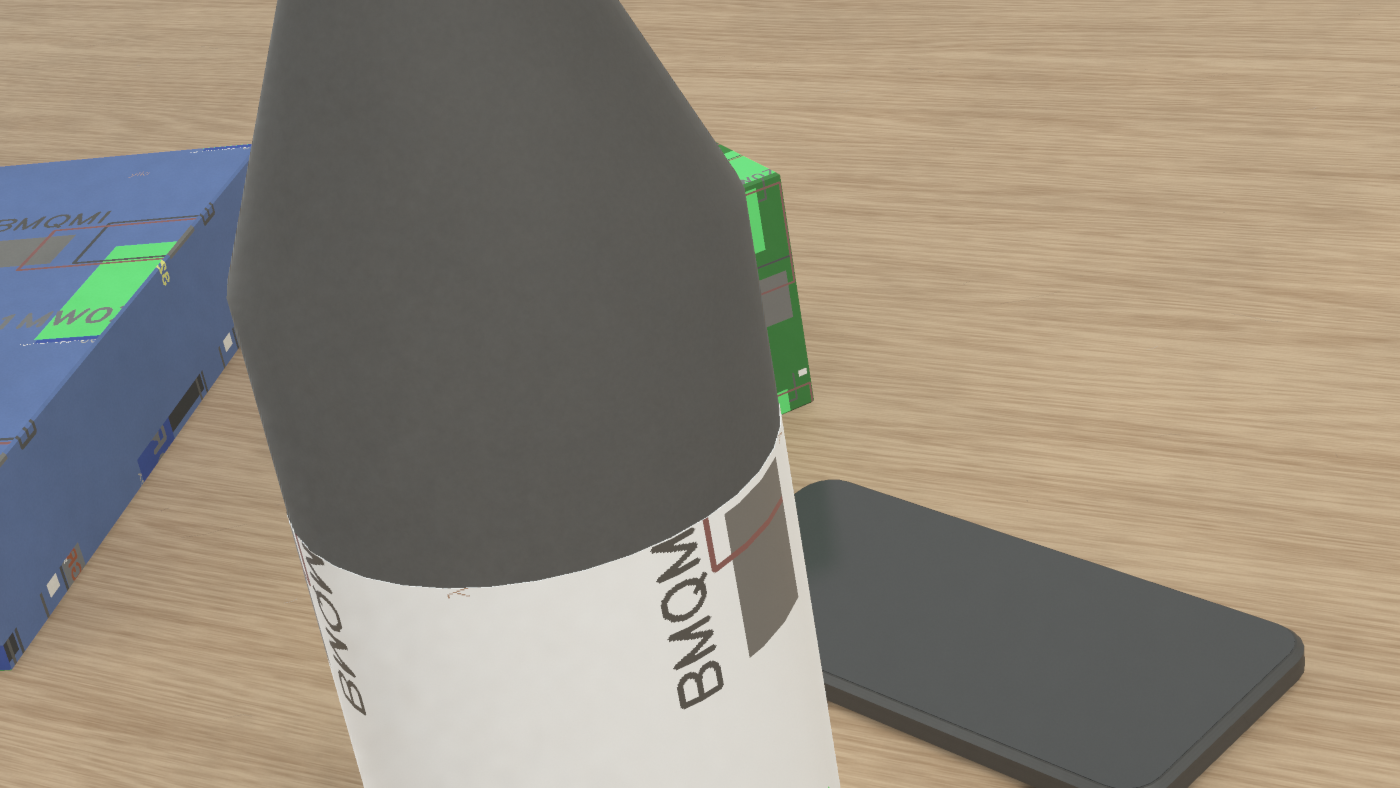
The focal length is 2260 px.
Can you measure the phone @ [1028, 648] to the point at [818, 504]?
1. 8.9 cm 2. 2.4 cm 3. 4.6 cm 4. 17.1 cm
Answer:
1. 8.9 cm
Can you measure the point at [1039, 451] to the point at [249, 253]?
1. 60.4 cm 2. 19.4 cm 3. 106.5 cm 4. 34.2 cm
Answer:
4. 34.2 cm
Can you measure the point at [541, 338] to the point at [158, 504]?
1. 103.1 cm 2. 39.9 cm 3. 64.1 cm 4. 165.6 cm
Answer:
2. 39.9 cm
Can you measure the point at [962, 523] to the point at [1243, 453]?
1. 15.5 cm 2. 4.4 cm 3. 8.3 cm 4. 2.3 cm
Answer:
3. 8.3 cm
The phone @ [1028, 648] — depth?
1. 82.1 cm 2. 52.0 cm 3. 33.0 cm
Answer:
2. 52.0 cm
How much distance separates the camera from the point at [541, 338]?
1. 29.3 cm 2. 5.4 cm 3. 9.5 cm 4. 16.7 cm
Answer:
1. 29.3 cm
